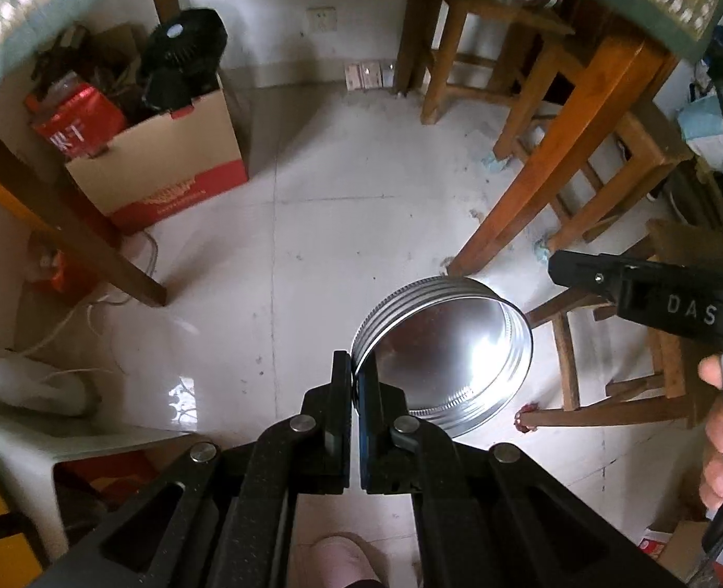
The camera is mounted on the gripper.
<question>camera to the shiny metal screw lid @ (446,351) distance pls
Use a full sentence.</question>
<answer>Looking through the camera, the shiny metal screw lid @ (446,351) is about 14.4 cm away.</answer>
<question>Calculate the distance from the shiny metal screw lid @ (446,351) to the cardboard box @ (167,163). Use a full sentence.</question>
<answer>Measured in 3D, the distance from the shiny metal screw lid @ (446,351) to the cardboard box @ (167,163) is 65.8 cm.</answer>
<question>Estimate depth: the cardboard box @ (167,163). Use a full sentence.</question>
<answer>The scene depth at the cardboard box @ (167,163) is 53.5 cm.</answer>
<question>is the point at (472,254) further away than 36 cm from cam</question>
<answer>yes</answer>
